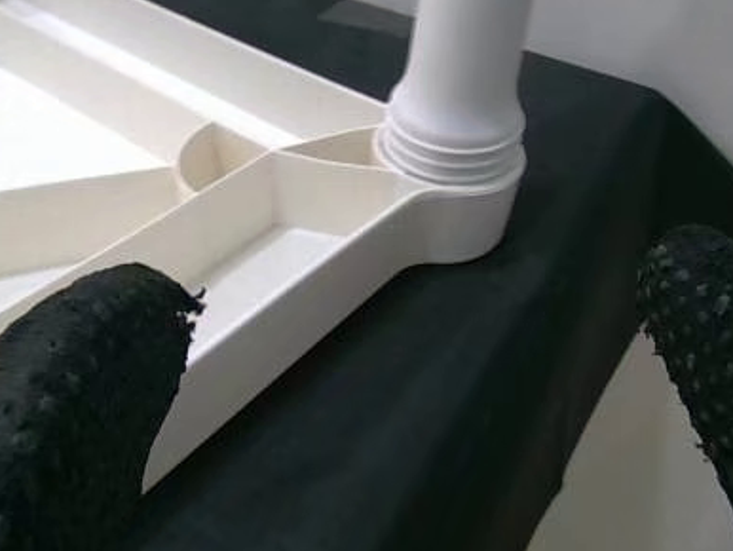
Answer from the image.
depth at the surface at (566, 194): 35 cm.
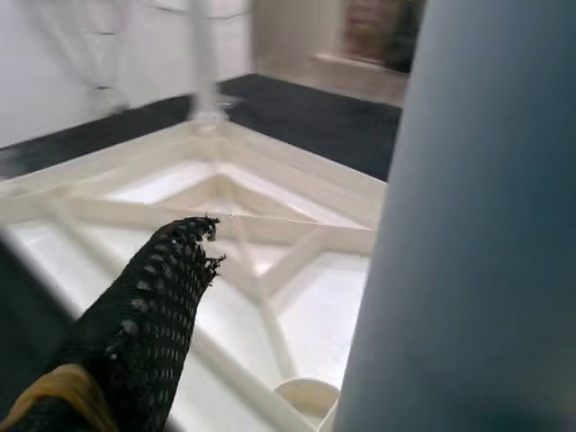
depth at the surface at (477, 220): 4 cm.
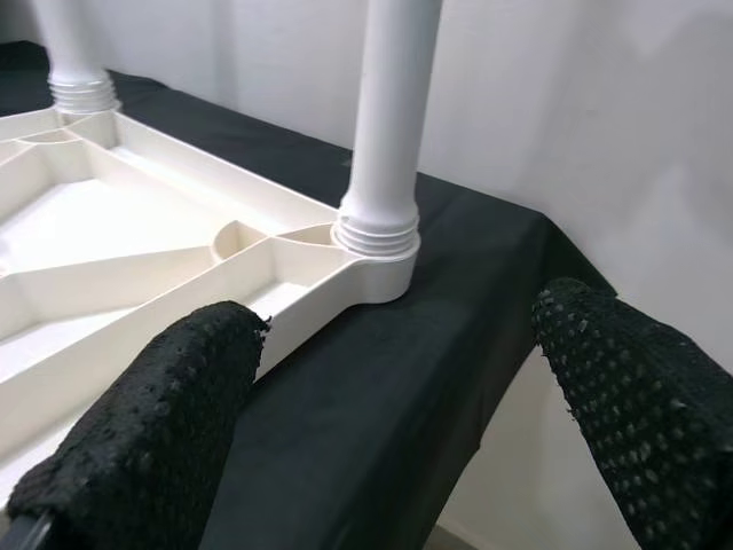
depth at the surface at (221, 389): 8 cm.
